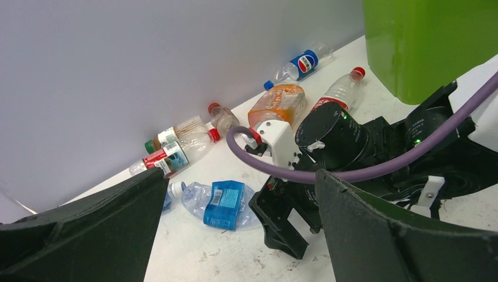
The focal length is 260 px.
Gripper tips nearest to the white cap seen at x=177, y=186 or the crushed blue-label bottle seen at x=222, y=208?
Options: the crushed blue-label bottle | the white cap
the crushed blue-label bottle
